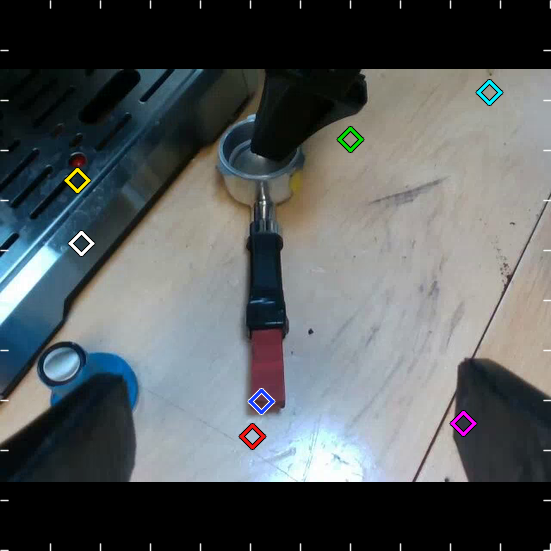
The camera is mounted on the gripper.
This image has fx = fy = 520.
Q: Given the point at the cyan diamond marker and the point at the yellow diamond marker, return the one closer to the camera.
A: The point at the yellow diamond marker
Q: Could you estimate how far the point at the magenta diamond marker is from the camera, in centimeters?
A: 11.6 cm
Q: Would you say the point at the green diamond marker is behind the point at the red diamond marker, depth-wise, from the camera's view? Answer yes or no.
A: Yes
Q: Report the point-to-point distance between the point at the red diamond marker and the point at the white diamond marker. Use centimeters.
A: 15.9 cm
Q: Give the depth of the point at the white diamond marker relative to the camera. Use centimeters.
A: 32.3 cm
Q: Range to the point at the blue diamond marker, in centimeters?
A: 30.7 cm
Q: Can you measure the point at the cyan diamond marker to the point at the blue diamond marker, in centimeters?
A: 33.6 cm
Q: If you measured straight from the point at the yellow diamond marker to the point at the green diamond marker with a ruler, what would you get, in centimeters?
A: 21.3 cm
